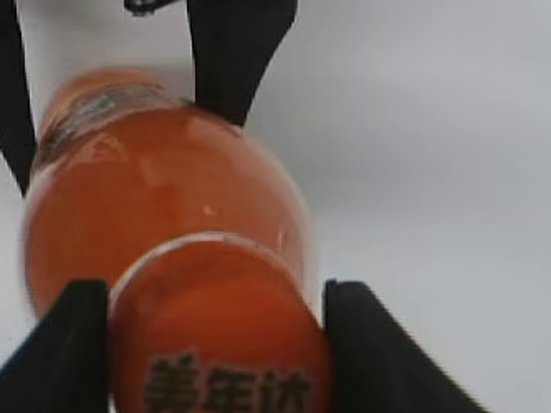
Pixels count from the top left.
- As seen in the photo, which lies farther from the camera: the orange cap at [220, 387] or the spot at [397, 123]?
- The spot at [397, 123]
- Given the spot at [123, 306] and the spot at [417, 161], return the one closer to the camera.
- The spot at [123, 306]
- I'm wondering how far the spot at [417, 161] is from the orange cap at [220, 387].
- 10.9 inches
